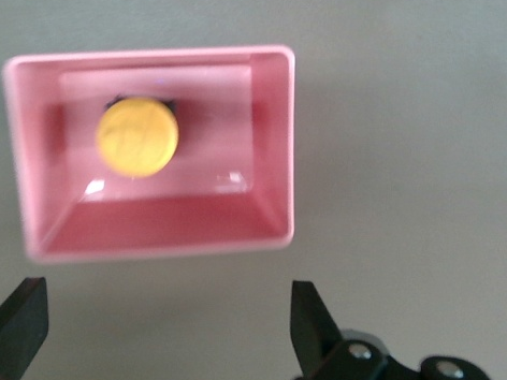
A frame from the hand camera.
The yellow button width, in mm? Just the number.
40

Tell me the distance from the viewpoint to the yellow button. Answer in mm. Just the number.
207

